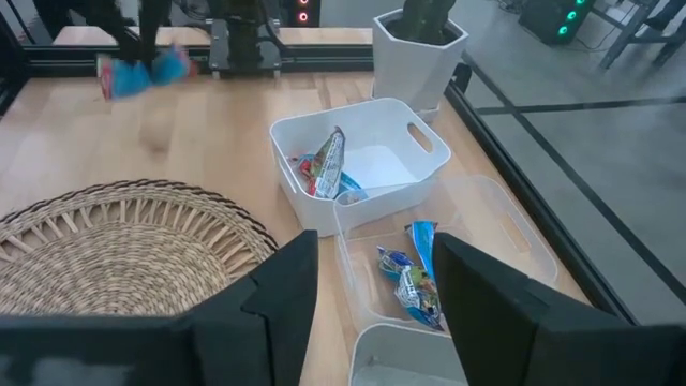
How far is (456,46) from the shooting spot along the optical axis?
0.50 meters

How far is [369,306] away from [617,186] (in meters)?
2.16

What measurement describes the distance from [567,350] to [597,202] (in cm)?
218.5

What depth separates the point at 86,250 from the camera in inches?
14.47

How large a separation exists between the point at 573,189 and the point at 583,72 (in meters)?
1.58

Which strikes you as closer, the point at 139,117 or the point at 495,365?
the point at 495,365

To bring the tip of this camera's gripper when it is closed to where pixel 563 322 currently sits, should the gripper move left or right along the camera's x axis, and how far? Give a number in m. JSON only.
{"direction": "right", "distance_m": 0.026}

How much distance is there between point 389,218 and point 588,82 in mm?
3110

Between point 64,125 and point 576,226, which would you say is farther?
point 576,226

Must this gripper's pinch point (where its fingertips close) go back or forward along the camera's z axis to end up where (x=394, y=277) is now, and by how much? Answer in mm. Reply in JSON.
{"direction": "forward", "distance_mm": 270}

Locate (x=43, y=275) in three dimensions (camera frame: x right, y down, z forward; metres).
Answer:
(-0.302, 0.084, 0.345)

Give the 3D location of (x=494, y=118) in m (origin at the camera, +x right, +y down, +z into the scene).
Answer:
(0.988, -0.479, 2.235)

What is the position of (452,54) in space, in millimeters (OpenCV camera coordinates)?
(163, -204, 507)

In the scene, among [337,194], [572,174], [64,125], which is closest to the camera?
[337,194]

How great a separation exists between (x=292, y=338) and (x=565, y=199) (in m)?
2.07

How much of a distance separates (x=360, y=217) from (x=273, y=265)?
33.6 cm

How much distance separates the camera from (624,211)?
1.77 m

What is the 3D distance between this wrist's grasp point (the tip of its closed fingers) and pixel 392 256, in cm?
27.7

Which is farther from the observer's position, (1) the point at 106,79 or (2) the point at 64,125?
(2) the point at 64,125

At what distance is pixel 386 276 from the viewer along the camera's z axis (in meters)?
0.39

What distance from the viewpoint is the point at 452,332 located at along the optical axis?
89 mm

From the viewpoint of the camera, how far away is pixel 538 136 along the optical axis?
214.7 centimetres

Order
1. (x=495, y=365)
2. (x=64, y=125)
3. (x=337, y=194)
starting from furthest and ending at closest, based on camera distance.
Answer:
(x=64, y=125)
(x=337, y=194)
(x=495, y=365)

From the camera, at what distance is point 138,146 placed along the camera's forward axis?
48.7 cm

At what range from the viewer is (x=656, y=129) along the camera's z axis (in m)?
2.35

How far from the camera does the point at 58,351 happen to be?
0.110 ft

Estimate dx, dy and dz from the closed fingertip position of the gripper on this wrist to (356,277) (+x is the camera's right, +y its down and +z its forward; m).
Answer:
(0.005, 0.077, 0.280)
